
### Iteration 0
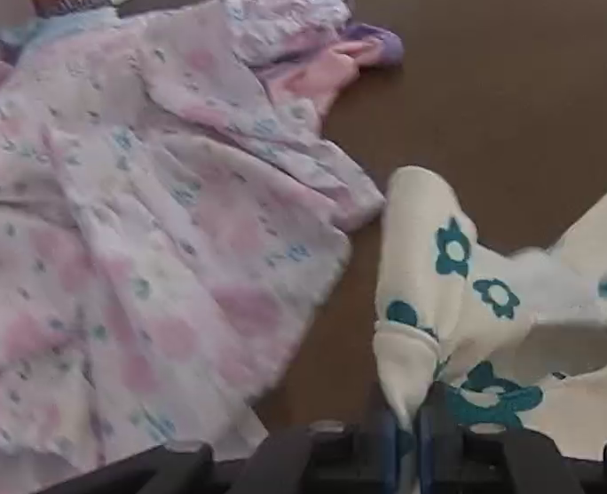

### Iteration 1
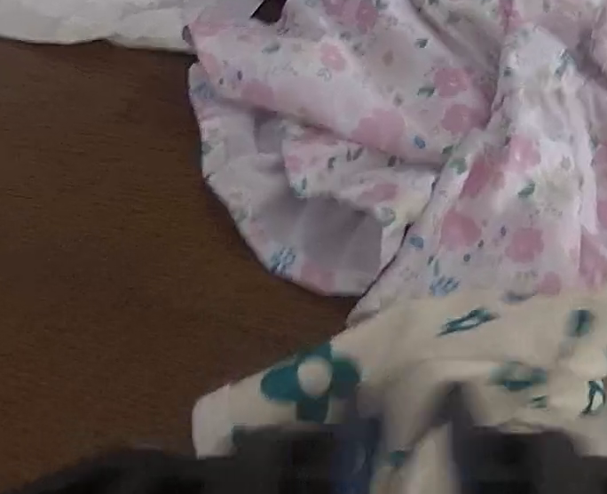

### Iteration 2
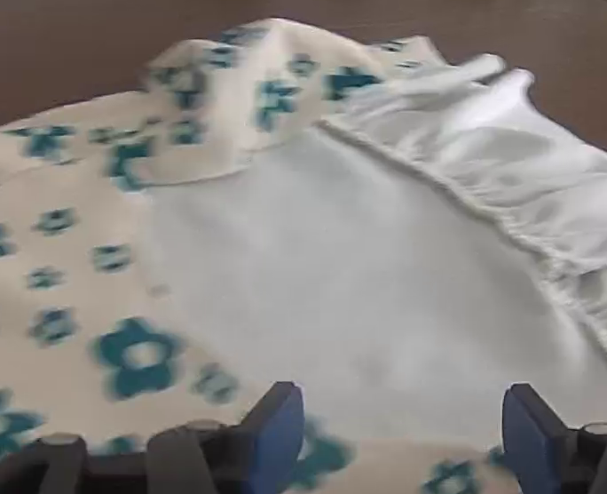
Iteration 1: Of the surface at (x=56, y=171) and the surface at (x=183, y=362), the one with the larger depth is the surface at (x=56, y=171).
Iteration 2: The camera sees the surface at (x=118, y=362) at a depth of 20.9cm.
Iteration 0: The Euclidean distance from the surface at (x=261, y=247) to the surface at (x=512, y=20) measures 22.9cm.
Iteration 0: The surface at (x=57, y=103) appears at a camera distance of 34.6cm.
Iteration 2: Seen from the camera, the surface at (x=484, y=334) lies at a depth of 23.7cm.
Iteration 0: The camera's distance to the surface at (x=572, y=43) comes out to 34.8cm.
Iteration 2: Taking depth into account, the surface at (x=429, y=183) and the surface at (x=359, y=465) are 15.8cm apart.
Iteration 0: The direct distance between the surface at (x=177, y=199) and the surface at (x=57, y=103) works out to 12.8cm.
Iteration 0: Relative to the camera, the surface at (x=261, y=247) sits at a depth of 26.6cm.
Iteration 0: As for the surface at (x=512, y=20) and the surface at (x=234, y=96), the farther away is the surface at (x=512, y=20).
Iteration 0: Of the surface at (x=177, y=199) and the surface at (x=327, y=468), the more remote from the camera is the surface at (x=177, y=199).
